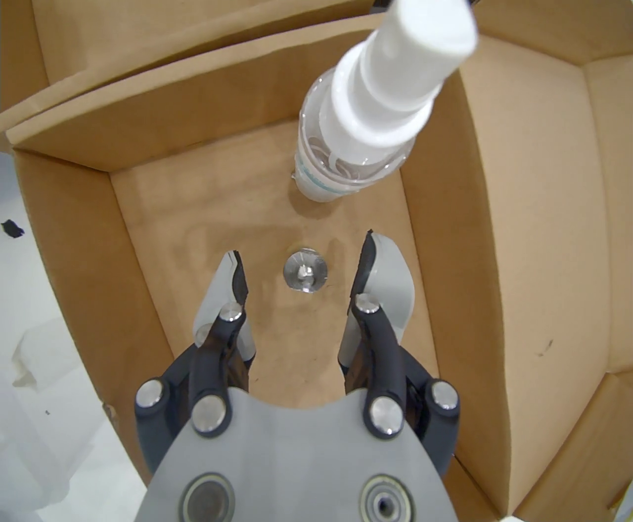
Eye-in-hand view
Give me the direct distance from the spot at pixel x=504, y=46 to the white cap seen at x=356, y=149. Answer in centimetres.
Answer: About 14.0cm apart.
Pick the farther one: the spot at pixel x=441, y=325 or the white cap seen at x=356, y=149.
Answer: The spot at pixel x=441, y=325, I'd say.
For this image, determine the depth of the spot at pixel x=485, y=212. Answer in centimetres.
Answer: 11.3cm.
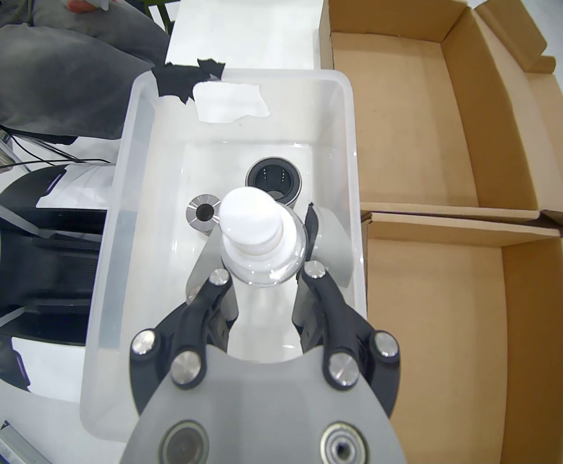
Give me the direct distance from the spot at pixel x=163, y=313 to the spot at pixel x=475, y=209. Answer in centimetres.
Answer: About 34.0cm apart.
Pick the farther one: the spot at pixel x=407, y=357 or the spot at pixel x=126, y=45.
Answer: The spot at pixel x=126, y=45, I'd say.
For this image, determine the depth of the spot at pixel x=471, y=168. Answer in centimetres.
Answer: 26.4cm.
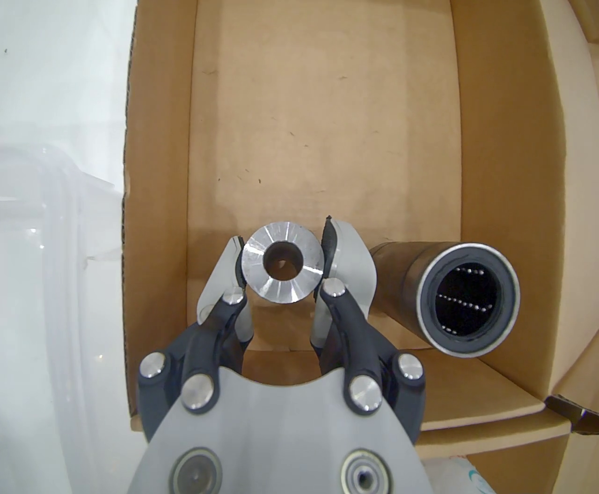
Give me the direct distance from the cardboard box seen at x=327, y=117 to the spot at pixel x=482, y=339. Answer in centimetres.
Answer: About 15.9cm apart.
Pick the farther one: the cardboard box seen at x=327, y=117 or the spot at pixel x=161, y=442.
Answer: The cardboard box seen at x=327, y=117, I'd say.
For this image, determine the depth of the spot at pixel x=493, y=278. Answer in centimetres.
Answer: 9.5cm.
